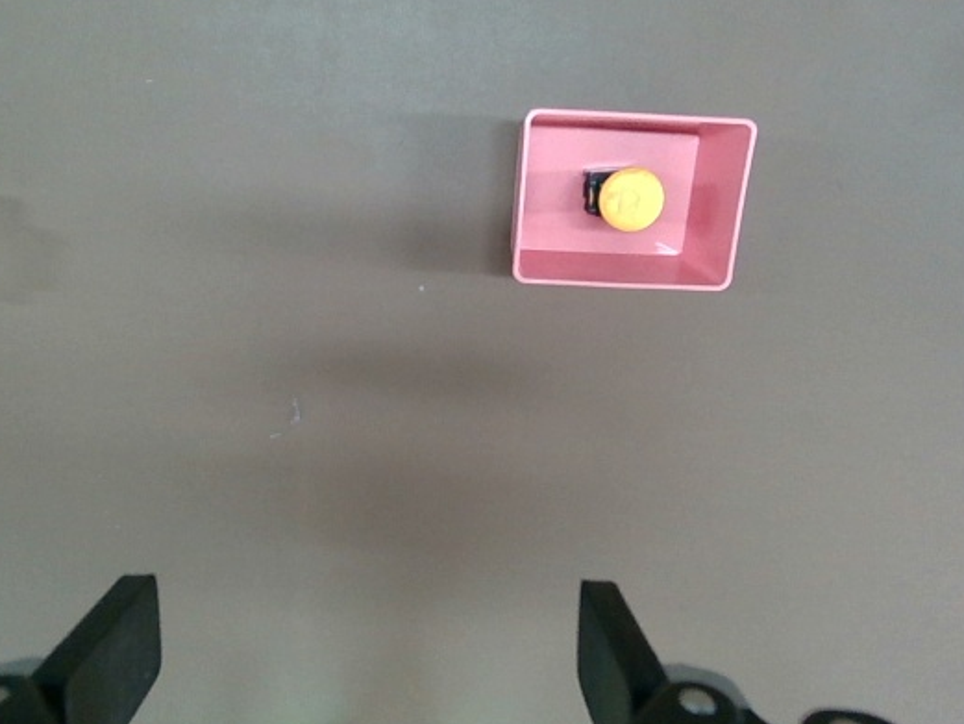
Which way, up or down in the wrist camera picture, should the jaws move so they point straight at the pink-red box seen at [700, 154]?

Up

I need to line up with the pink-red box seen at [700, 154]. How far sideways? No need to be exact.

8 in right

Should the hand be moved left or right to match up with the yellow button seen at [630, 195]?

Right

The yellow button seen at [630, 195]: how far in front of the fingers, along the direction the hand points? No need to be exact.

Around 11 in

The pink-red box seen at [700, 154]: still ahead of the fingertips after they advance 9 in in the direction they face?

Yep

